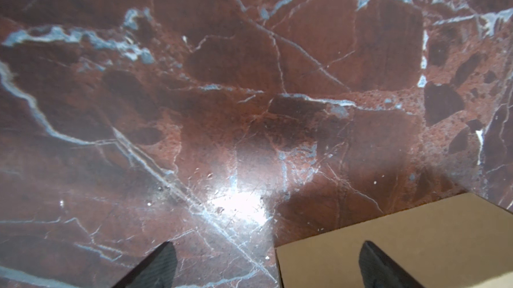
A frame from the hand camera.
[request] For a student exercise: find the displacement, in the gripper frame, from the fingertips to the cardboard at pixel (468, 275). Answer in centimeters. Roughly is fine.
[reply] 10 cm right, 1 cm down, 0 cm back
